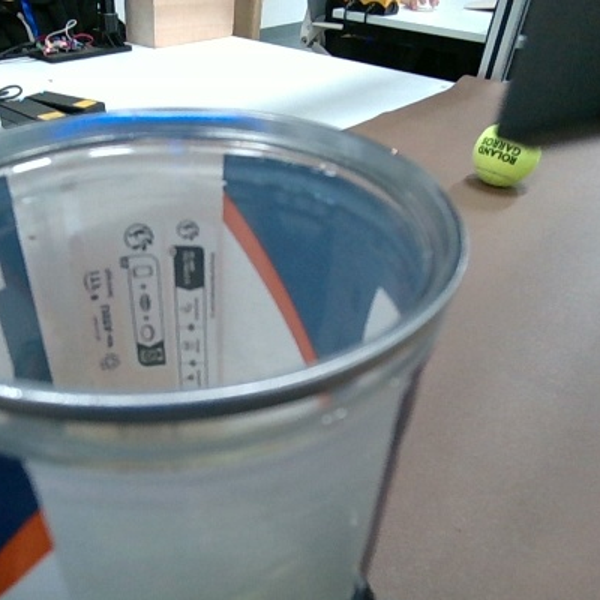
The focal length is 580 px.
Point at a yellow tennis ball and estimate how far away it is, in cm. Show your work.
Location: (501, 161)
Endpoints: (474, 145), (529, 173)
Size in the image = √((529 − 474)² + (173 − 145)²) = 62 px
Actual size ≈ 6.7 cm
Distance from the camera = focal length × actual size ÷ size in the image = 580 × 6.7 ÷ 62 = 62.7 cm
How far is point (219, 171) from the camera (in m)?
0.137
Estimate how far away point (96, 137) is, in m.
0.133
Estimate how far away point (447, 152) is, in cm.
74.7
